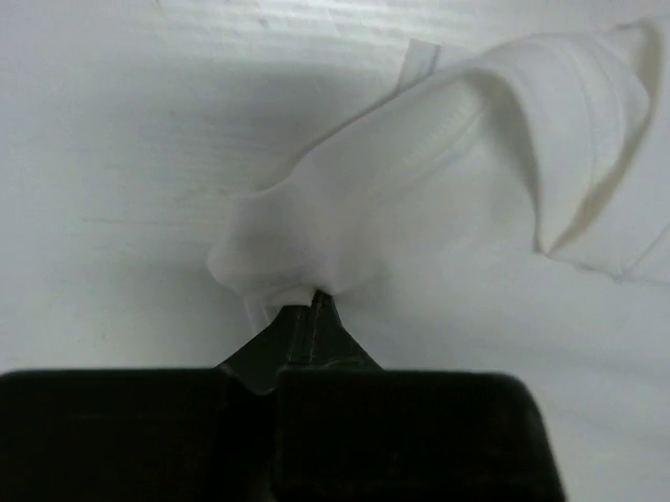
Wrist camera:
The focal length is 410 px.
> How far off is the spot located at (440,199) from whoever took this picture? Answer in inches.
5.2 inches.
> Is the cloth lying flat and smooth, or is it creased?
Creased and partly folded over
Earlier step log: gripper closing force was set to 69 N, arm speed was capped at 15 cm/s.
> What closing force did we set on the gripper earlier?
The gripper closing force was set to 69 N.
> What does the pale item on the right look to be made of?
It looks like thin, soft woven cloth.
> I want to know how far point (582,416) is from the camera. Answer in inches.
7.2 inches.
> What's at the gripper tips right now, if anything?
The gripper tips are on the edge of a piece of white fabric.
